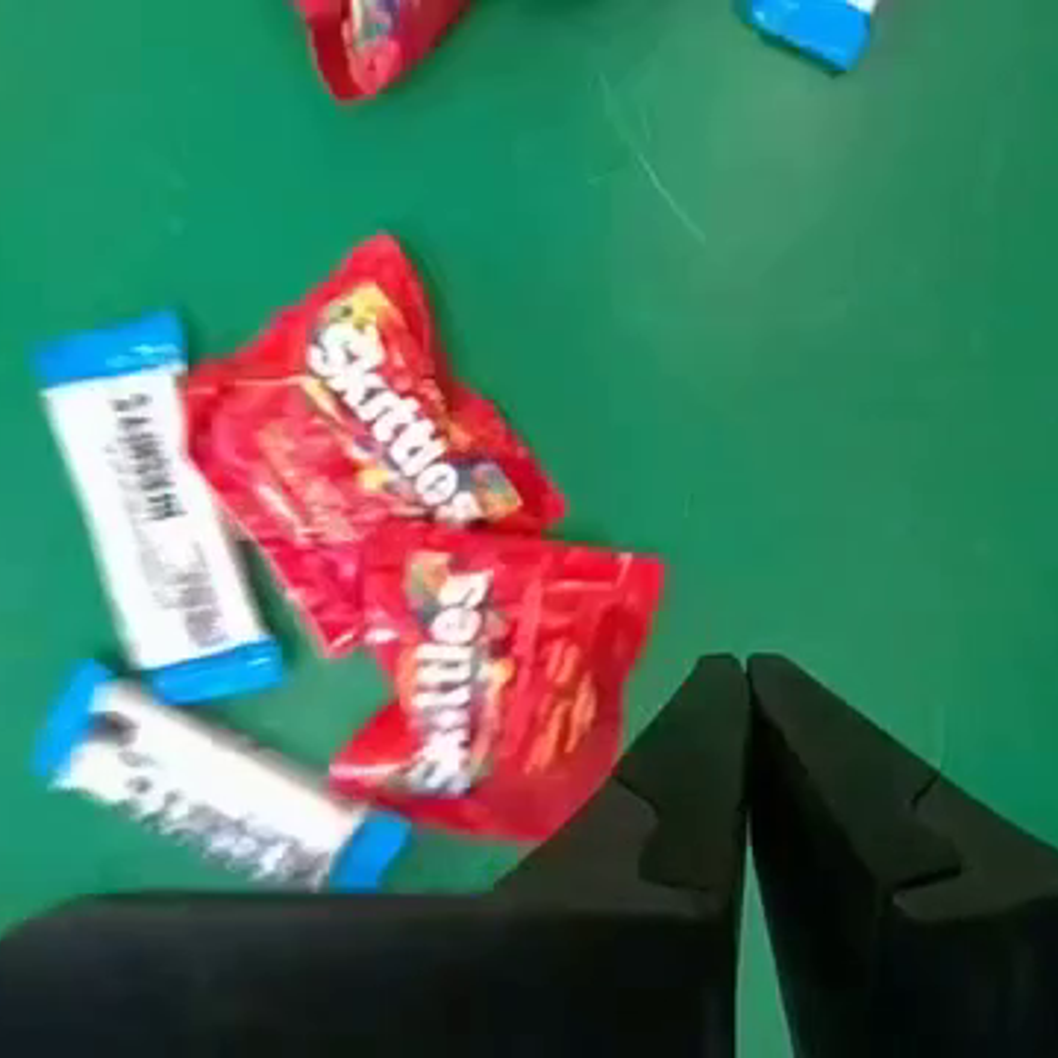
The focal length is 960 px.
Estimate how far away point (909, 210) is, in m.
0.242
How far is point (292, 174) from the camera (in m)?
0.232
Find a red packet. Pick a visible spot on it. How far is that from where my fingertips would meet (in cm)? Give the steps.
Where the fingertips would meet: pixel (752, 703), depth ≈ 11.0 cm
Red packet: pixel (512, 615), depth ≈ 24.1 cm
Ahead = object depth - fingertip depth = 24.1 - 11.0 = 13.1 cm
Right of the fingertips ≈ -4.8 cm
Down from the fingertips ≈ 0.1 cm
Total distance = sqrt(ahead^2 + right^2 + down^2) = sqrt(13.1^2 + (-4.8)^2 + 0.1^2) = 14.0 cm
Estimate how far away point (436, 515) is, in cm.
23.7
